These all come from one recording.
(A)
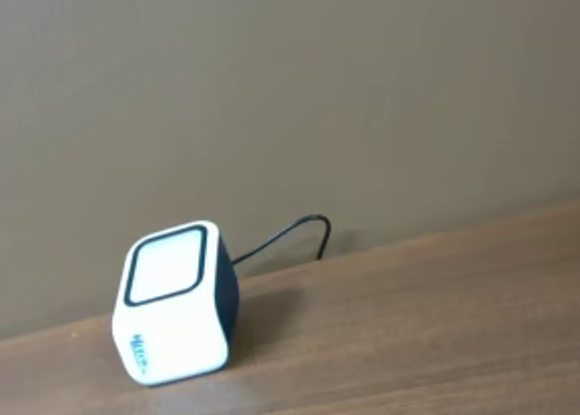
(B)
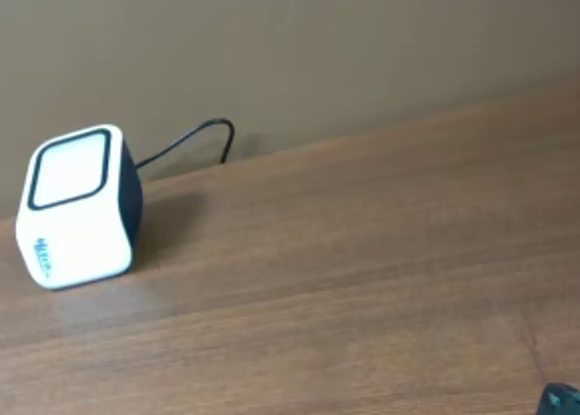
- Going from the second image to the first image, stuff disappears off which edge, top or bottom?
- Bottom.
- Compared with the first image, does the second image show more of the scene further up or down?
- Down.
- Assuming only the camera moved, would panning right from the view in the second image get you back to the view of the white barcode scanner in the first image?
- No.
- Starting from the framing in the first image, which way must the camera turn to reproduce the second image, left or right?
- Right.
